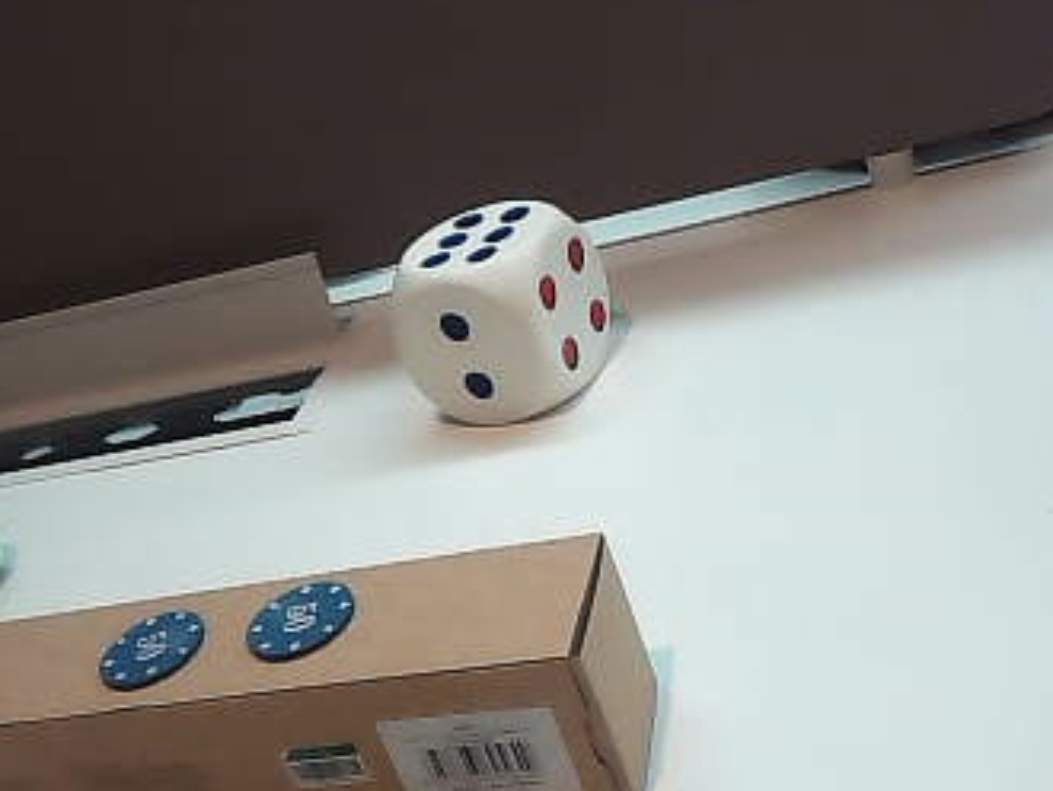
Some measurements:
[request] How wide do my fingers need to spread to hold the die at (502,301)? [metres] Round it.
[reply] roughly 0.11 metres
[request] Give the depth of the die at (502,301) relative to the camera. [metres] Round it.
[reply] 0.66 metres or so.
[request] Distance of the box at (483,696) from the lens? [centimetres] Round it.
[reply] That's 45 centimetres.
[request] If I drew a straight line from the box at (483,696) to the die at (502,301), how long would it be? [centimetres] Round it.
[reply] Around 27 centimetres, point to point.
